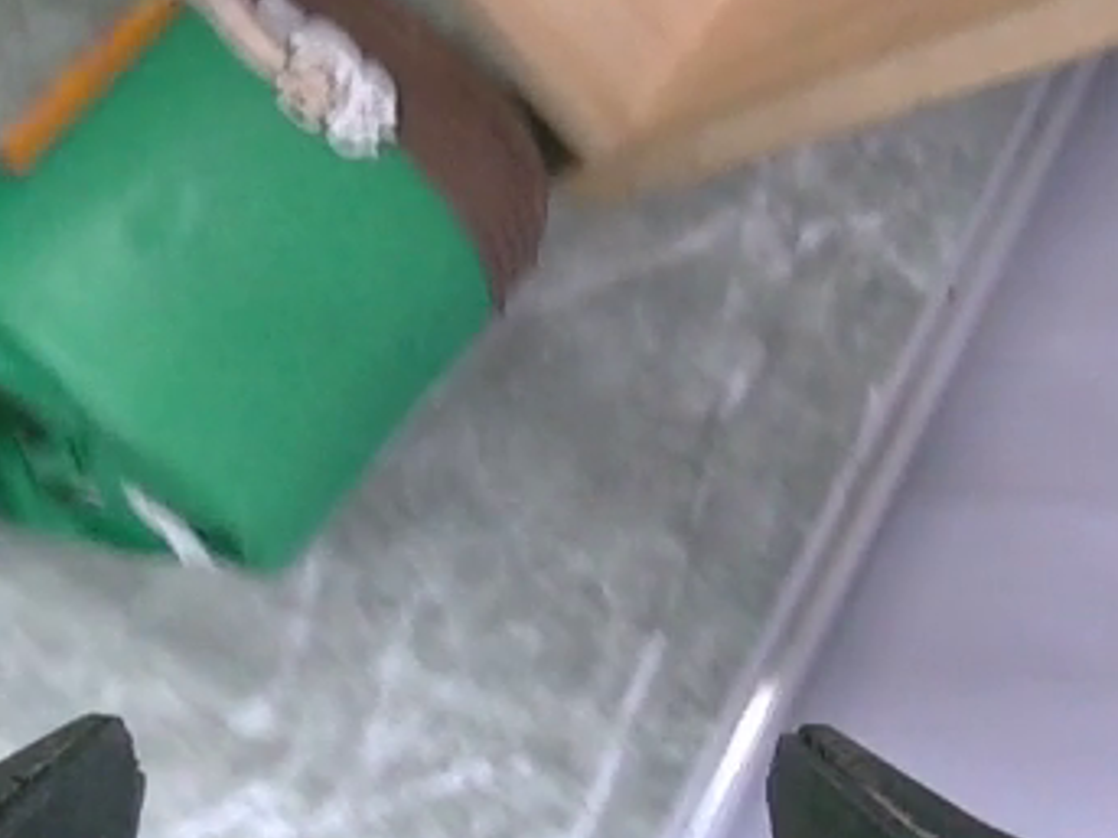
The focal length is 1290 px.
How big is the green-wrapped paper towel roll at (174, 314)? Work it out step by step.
Physical span: about 15.9 cm
Edge pixels: (11, 516), (416, 17)
Apparent span = sqrt((416 - 11)^2 + (516 - 17)^2) = 643 px
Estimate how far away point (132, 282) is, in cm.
26.0
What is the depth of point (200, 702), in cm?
37.3
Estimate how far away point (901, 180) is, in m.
0.48
